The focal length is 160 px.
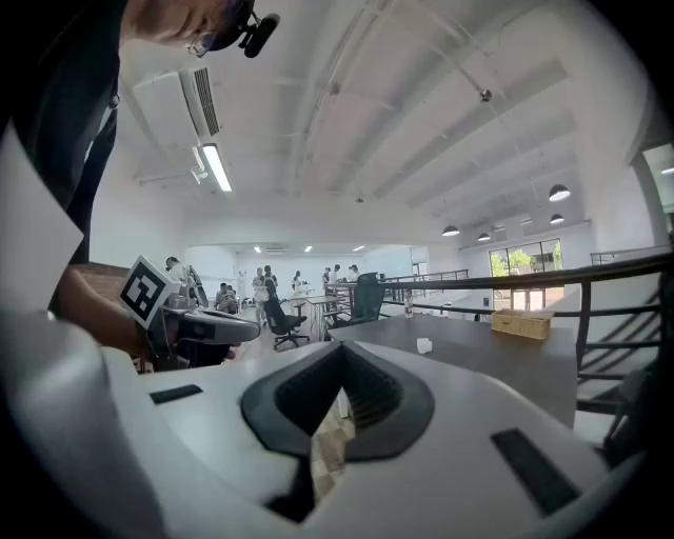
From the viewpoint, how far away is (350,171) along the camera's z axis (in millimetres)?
3544

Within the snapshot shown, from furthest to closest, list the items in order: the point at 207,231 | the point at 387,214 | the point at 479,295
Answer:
the point at 479,295 > the point at 387,214 > the point at 207,231

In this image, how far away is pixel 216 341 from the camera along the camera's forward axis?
0.16m

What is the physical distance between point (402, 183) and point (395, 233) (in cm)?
164.3

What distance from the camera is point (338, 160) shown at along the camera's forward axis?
313.7 cm

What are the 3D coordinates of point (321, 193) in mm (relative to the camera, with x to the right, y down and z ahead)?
(-621, -2066, 4292)

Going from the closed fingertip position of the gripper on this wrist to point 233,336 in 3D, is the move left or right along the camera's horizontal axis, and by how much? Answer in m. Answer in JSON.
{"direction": "left", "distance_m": 0.140}

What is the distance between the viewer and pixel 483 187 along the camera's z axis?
364.5cm

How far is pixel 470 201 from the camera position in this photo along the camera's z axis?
4502 mm

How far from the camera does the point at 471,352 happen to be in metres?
0.51

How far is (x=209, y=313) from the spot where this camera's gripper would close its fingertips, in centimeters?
21.9

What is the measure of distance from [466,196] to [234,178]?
6.67 m

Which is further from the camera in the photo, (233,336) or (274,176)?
(274,176)

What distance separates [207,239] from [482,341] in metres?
4.77

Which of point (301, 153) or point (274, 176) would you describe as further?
point (274, 176)

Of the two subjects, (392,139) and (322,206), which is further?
(322,206)

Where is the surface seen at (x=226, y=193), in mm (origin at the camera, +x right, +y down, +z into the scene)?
(-2842, -1761, 3168)

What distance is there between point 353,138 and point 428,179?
269.1cm

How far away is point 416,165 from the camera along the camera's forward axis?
3.38m

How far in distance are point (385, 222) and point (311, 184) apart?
2669 mm

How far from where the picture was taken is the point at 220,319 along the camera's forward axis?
0.581ft

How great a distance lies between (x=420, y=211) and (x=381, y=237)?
2273 millimetres

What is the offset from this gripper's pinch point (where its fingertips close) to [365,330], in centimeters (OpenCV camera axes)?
(16.4, 39.8, 94.5)

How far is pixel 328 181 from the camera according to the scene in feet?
12.65

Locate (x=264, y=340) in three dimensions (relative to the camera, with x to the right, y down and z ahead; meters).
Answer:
(-1.577, 1.516, 2.823)

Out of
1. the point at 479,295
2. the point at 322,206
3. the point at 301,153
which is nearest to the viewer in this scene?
the point at 301,153

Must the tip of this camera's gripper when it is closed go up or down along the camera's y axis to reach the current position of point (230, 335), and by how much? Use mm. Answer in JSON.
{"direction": "down", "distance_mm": 40}
